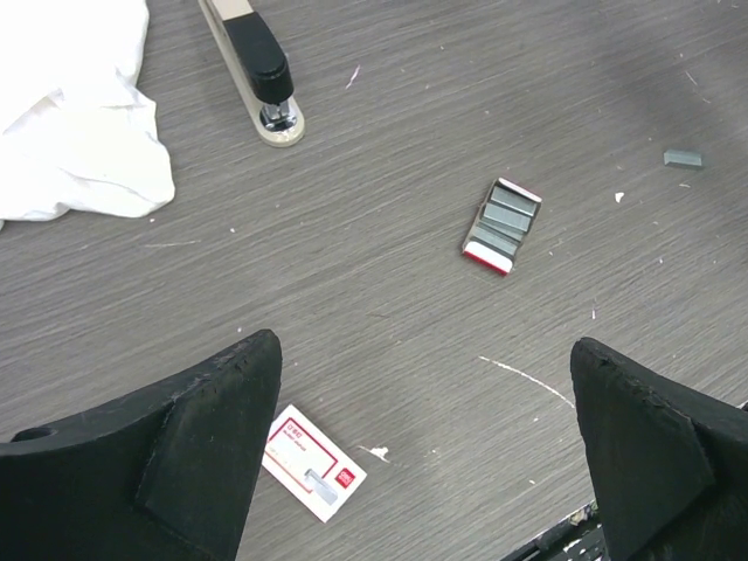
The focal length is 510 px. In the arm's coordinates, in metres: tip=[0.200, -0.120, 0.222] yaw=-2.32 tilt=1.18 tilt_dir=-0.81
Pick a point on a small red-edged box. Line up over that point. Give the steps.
Small red-edged box: at (512, 205)
Spot straight below the gripper: (380, 399)
Offset right in the image ≈ 0.097 m
Offset up in the image ≈ 0.148 m
Image right, in the arm's axes = (cos(yaw), sin(yaw)) = (cos(-2.32), sin(-2.32)) = (-0.681, -0.732)
Image up, in the arm's axes = (-sin(yaw), cos(yaw)) = (0.732, -0.681)
Move = offset right × image right + offset up × image up = 0.097 × (-0.681, -0.732) + 0.148 × (0.732, -0.681) = (0.042, -0.172) m
Goal = tip + move = (0.200, -0.120) + (0.042, -0.172) = (0.242, -0.292) m
Length of the move = √(0.042² + (-0.172)²) = 0.177 m
Already lined up (within 0.02 m)? 0.177 ≥ 0.02, so no
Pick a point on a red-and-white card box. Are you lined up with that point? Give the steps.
Red-and-white card box: at (319, 473)
Spot straight below the gripper: (380, 399)
Offset right in the image ≈ -0.038 m
Offset up in the image ≈ -0.047 m
Image right, in the arm's axes = (cos(yaw), sin(yaw)) = (cos(-2.32), sin(-2.32)) = (-0.681, -0.732)
Image up, in the arm's axes = (-sin(yaw), cos(yaw)) = (0.732, -0.681)
Move = offset right × image right + offset up × image up = -0.038 × (-0.681, -0.732) + (-0.047) × (0.732, -0.681) = (-0.009, 0.060) m
Goal = tip + move = (0.200, -0.120) + (-0.009, 0.060) = (0.191, -0.060) m
Length of the move = √((-0.009)² + 0.060²) = 0.061 m
Lined up (within 0.02 m)? 0.061 ≥ 0.02, so no
